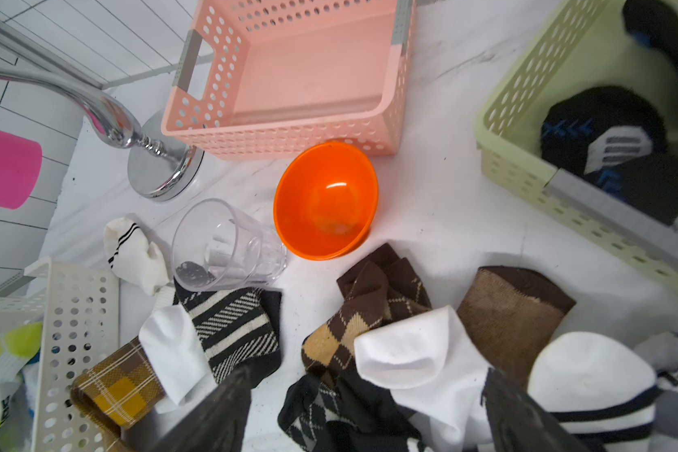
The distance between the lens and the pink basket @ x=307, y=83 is 37.9 centimeters.
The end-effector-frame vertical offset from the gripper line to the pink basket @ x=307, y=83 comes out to 9.0 centimeters up.
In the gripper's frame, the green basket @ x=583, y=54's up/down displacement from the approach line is 11.3 centimeters up.
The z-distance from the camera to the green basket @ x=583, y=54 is 26.1 centimeters.
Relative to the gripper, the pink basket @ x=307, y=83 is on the left.
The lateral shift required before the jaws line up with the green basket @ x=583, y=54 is 20.7 centimeters to the right.
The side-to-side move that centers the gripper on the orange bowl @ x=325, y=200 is 4.6 centimeters to the left.
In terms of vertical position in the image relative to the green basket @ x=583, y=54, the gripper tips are further down.
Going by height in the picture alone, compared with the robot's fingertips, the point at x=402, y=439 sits lower.
